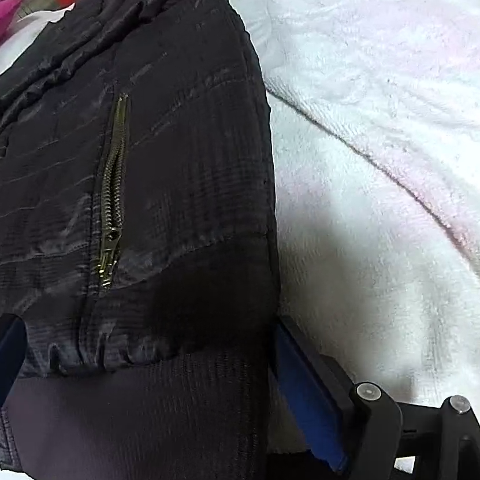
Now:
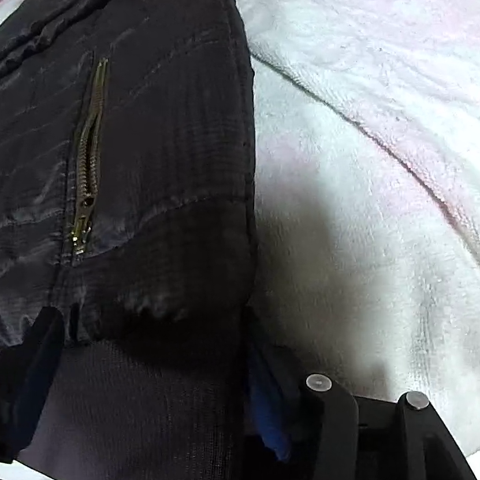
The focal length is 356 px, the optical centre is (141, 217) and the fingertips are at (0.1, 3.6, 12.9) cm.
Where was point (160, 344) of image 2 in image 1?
[186, 370]
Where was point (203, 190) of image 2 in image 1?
[229, 228]
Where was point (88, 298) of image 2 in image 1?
[116, 328]
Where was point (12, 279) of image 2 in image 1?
[40, 309]
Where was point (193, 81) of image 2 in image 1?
[214, 120]
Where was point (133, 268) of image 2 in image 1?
[160, 300]
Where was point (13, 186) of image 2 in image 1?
[39, 219]
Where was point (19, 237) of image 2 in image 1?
[46, 269]
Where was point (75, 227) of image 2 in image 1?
[101, 260]
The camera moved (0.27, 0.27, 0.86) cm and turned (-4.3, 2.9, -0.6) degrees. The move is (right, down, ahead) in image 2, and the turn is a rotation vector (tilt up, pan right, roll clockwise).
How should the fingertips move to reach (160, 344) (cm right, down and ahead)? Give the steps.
Same point in image 1: (186, 370)
Lens distortion: too large to triangulate
Depth by eye ≈ 11.3 cm
Right of the camera ≈ 0.6 cm
Down from the camera ≈ 4.2 cm
Offset = (right, down, depth) - fingertips = (0.6, 4.2, 11.3) - (0.1, 3.6, 12.9) = (0.5, 0.6, -1.6) cm
Would the fingertips close on that exact spot? yes
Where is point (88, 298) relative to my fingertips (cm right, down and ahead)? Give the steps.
Same point in image 1: (116, 328)
Lens distortion: small
With the camera's turn undone = (116, 328) rotated by (4.3, -2.9, 0.6) degrees = (97, 299)
Disparity in x = 97 - 88 = 9 px, too small to triangulate
Depth by eye ≈ 13.1 cm
Right of the camera = (x - centre x) × depth / focal length = (88 - 141) × 13.1 / 356 = -2.0 cm
Down from the camera = (y - centre y) × depth / focal length = (298 - 217) × 13.1 / 356 = 3.0 cm
Offset = (right, down, depth) - fingertips = (-2.0, 3.0, 13.1) - (0.1, 3.6, 12.9) = (-2.1, -0.6, 0.2) cm
Would the fingertips close on that exact spot? maybe
